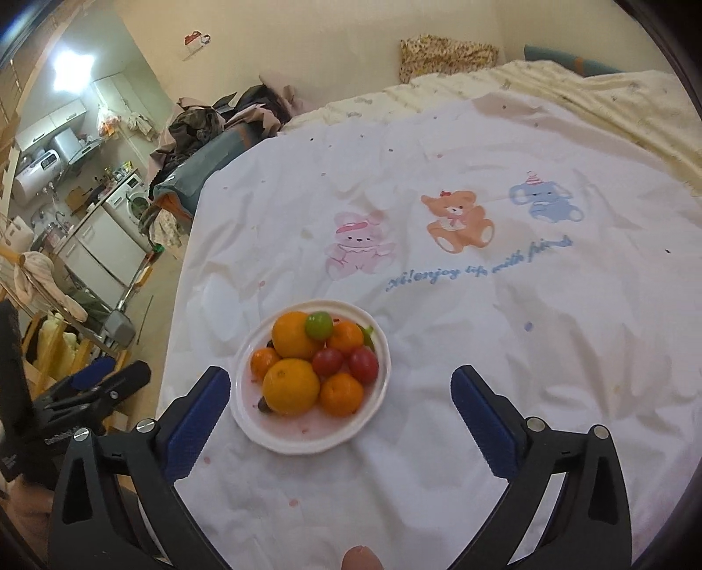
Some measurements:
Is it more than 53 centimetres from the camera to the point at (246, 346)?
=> no
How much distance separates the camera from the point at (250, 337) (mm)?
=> 348 millimetres
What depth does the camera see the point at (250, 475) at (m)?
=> 0.241 metres
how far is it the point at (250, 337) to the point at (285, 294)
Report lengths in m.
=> 0.085 metres
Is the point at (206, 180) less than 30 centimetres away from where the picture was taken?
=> no
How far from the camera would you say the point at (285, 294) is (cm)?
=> 39.5 centimetres
